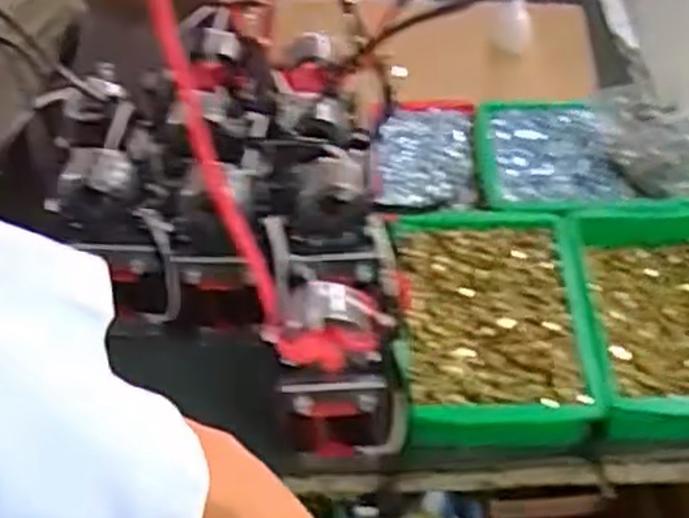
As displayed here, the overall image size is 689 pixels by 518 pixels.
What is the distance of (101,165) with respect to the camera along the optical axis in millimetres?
785

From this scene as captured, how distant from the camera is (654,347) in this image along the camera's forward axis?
877 mm

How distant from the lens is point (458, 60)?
1.216 metres

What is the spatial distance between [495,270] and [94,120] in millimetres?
421

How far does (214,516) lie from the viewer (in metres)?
0.370

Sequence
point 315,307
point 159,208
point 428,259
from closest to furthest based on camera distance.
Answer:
point 315,307 → point 159,208 → point 428,259

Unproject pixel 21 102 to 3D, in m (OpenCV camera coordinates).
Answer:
(-0.314, -0.153, 0.855)

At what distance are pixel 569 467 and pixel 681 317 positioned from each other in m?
0.199

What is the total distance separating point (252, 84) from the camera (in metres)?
0.915

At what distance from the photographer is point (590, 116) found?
3.338 feet

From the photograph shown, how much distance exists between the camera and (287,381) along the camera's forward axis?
740 mm

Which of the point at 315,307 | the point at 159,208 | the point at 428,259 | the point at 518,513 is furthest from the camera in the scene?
the point at 518,513

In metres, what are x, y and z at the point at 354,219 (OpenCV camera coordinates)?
(0.009, -0.037, 0.810)

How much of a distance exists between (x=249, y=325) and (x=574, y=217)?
1.156 feet

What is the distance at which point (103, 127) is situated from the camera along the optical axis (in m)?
0.843

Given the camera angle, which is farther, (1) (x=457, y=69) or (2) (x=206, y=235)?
(1) (x=457, y=69)

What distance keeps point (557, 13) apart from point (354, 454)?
2.399ft

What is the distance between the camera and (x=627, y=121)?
984 millimetres

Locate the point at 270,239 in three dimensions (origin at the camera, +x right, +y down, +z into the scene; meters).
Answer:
(-0.067, -0.019, 0.809)

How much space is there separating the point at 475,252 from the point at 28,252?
611mm

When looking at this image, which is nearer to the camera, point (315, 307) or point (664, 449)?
point (315, 307)

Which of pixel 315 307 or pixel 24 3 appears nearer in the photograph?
pixel 315 307

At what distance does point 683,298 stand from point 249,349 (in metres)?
0.447
